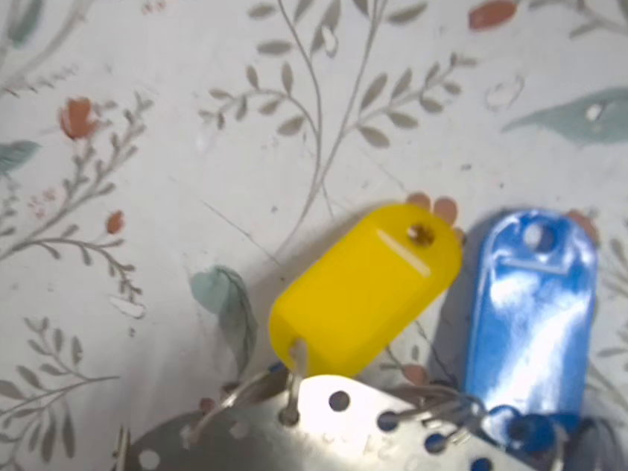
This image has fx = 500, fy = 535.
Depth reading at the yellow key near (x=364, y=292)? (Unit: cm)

Roughly 13 centimetres.

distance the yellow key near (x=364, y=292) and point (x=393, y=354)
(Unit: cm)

Close to 2 centimetres.

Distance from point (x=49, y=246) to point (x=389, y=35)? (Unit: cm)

Somewhere around 10 centimetres.

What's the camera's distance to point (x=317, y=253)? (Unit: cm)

Estimated at 14 centimetres.

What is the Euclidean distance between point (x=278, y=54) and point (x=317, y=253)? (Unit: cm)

My estimate is 5 centimetres.

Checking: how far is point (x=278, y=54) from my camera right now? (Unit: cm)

14 centimetres.

